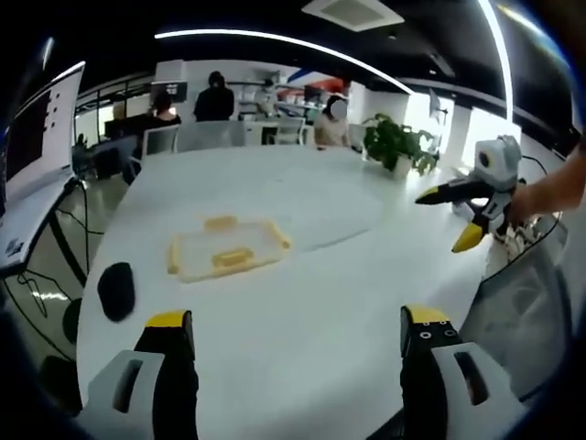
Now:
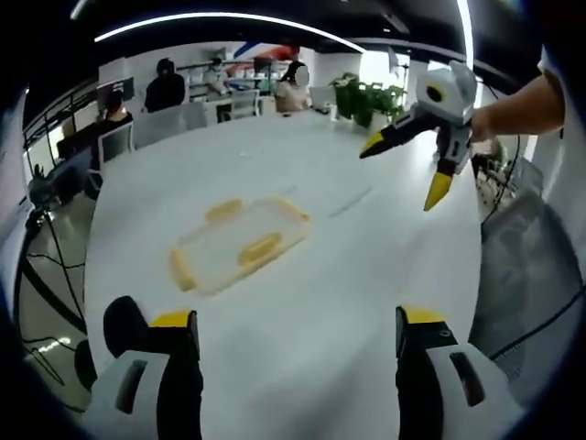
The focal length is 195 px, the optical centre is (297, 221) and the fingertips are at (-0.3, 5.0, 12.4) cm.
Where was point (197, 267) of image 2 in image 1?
[184, 259]
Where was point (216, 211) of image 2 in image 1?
[214, 221]
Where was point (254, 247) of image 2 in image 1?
[226, 255]
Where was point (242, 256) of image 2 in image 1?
[215, 259]
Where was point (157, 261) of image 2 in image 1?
[159, 248]
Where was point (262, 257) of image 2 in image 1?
[234, 265]
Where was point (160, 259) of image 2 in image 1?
[162, 247]
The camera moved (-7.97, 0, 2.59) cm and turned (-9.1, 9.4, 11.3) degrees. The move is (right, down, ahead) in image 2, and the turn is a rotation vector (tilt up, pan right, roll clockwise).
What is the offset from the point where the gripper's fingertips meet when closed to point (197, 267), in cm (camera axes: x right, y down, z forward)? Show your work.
Match in image 1: (184, 259)
Lens distortion: too large to triangulate
Depth by eye ≈ 21.8 cm
Right of the camera ≈ -12.6 cm
Down from the camera ≈ 5.8 cm
Offset = (right, down, depth) − fingertips = (-12.6, 5.8, 21.8) − (-0.3, 5.0, 12.4) = (-12.3, 0.8, 9.4) cm
Between the fingers? no
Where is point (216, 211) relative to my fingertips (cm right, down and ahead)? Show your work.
Match in image 1: (214, 221)
Lens distortion: small
Corrected for the turn = (214, 221) rotated by (9.1, -9.4, -11.3) degrees = (171, 210)
Shift in x = 171 − 216 = -45 px
Pixels from centre = 171 − 297 = -126 px
Depth = (focal length × move right − pixels from centre × move ahead) ÷ shift = (195 × (-7.97) − (-126) × 2.59) ÷ (-45) = (-1554.15 − (-326.34)) ÷ (-45) = -1227.81 ÷ (-45) = 27.3 cm
Right of the camera ≈ -12.1 cm
Down from the camera ≈ -1.5 cm
Offset = (right, down, depth) − fingertips = (-12.1, -1.5, 27.3) − (-0.3, 5.0, 12.4) = (-11.8, -6.5, 14.9) cm
Between the fingers? no
